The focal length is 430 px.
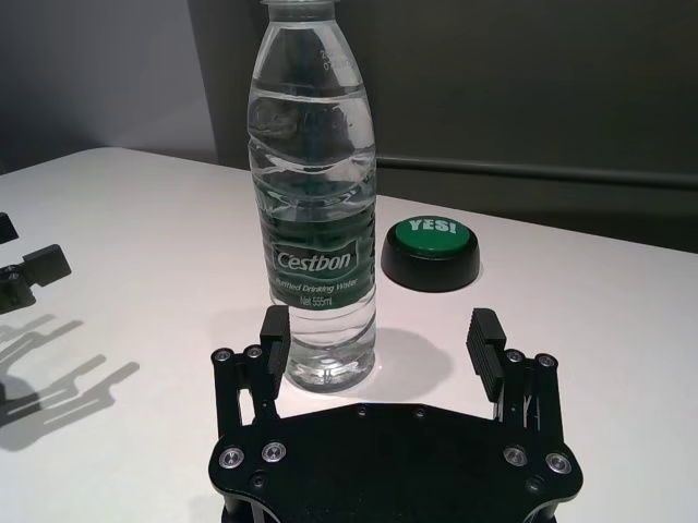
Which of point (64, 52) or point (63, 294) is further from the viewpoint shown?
point (64, 52)

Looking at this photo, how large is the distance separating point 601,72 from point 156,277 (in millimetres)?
793

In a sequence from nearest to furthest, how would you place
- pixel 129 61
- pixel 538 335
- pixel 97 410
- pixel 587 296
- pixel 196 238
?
pixel 97 410, pixel 538 335, pixel 587 296, pixel 196 238, pixel 129 61

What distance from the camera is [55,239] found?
0.466 metres

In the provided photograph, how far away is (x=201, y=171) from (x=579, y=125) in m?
0.684

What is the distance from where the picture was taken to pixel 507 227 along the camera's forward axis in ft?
1.488

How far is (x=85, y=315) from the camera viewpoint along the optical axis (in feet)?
1.142

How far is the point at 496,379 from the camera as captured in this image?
5.54 inches

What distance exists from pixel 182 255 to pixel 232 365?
31.5 centimetres

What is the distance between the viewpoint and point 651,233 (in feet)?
2.793

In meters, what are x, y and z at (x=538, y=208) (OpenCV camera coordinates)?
(0.400, -0.123, 0.917)

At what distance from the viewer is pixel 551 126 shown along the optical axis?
2.698 feet

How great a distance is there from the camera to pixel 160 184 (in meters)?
0.595

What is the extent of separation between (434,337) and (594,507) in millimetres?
138

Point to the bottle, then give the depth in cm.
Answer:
[317, 207], 20.2 cm

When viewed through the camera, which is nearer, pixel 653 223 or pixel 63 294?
pixel 63 294

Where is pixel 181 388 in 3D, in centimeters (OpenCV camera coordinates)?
(-11.1, 8.0, 27.9)

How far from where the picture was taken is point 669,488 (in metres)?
0.213
